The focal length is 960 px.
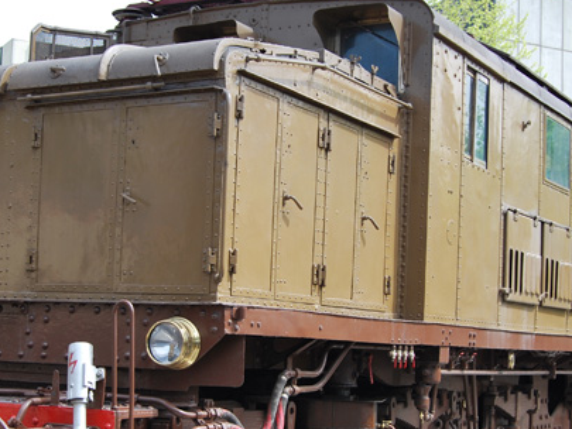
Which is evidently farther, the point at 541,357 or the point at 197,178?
the point at 541,357

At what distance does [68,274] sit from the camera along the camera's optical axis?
5.58 meters

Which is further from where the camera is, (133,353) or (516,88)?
(516,88)

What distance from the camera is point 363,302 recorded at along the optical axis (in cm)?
649

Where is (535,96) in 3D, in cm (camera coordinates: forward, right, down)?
(941, 239, -112)

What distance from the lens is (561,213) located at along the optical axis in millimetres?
10163

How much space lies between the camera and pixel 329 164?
20.4 ft

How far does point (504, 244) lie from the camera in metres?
8.50

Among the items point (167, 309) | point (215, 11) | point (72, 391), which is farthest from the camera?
point (215, 11)

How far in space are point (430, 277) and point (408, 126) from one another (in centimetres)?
110

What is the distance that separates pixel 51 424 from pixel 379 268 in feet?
9.25

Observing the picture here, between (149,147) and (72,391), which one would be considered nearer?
(72,391)

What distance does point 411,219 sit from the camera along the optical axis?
698cm

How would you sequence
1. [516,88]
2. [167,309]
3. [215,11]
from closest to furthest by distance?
[167,309] → [215,11] → [516,88]

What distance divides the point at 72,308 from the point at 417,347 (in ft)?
9.68

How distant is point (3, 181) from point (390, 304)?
277 centimetres

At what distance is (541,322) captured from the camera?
943 centimetres

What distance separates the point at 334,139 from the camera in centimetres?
624

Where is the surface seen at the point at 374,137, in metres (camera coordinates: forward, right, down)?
(6.71, 0.61, -0.53)

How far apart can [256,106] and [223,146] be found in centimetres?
41

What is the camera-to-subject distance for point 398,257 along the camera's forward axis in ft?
22.7

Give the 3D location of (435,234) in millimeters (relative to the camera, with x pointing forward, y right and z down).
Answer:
(7079, 1091, 152)

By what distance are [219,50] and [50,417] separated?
7.07ft
